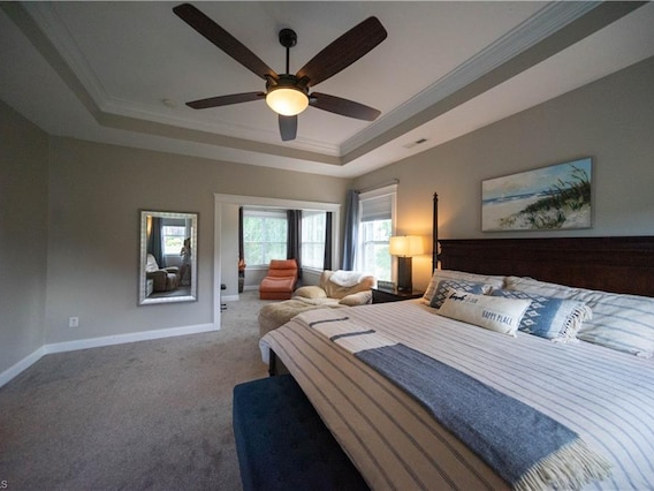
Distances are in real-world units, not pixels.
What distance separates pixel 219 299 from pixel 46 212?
2.17 metres

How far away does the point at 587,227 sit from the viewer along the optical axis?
6.47 feet

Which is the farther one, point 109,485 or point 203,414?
point 203,414

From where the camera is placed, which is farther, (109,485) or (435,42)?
(435,42)

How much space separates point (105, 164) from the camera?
3207 millimetres

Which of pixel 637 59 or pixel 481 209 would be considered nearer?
pixel 637 59

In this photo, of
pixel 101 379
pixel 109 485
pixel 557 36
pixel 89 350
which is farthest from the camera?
pixel 89 350

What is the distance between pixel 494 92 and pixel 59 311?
16.4ft

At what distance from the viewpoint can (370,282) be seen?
386cm

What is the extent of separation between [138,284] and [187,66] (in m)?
2.69

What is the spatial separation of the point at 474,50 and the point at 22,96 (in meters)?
3.72

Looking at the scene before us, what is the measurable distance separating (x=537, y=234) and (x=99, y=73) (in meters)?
4.13

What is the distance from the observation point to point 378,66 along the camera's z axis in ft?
7.13

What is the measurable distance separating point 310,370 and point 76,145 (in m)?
3.81

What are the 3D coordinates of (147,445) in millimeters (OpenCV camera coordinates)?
(-1151, 1286, 1665)

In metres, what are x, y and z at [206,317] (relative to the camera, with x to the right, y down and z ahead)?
(-1.76, 1.05, 3.78)

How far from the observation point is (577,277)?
6.47 ft

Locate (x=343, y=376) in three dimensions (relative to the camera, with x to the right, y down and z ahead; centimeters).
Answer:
(8, 63, 126)

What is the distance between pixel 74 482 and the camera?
1411mm

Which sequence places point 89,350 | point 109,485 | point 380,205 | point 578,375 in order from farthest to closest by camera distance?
point 380,205, point 89,350, point 109,485, point 578,375

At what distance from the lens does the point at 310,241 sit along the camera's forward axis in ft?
23.0

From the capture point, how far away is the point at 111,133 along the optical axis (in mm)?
2914

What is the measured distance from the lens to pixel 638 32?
4.94ft
